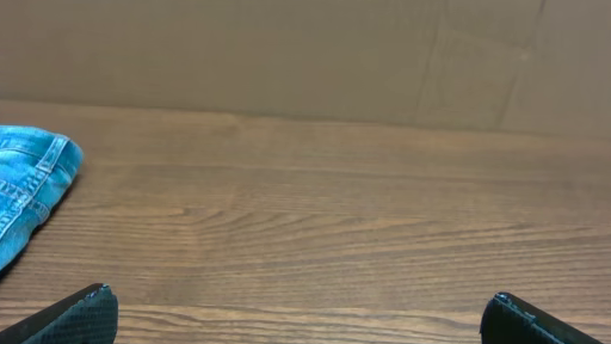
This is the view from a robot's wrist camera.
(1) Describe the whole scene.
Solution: A brown surface with a wood-grain pattern fills most of the view and is largely bare. A stitched blue piece of cloth is partly visible at the left edge, and a plain brownish panel stands along the back. The dark tips of a gripper show in the two lower corners.
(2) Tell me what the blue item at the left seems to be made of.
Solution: It seems to be made of denim.
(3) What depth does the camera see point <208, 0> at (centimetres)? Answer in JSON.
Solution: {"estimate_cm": 52.3}
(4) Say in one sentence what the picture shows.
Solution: A piece of blue fabric lies at the left edge of a mostly empty brown wood-grain surface, with a plain brownish panel behind it and dark gripper tips in the bottom corners.
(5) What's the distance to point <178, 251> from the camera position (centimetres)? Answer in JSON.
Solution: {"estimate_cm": 34.1}
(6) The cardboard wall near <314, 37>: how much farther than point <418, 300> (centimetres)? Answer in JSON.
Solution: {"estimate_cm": 23.5}
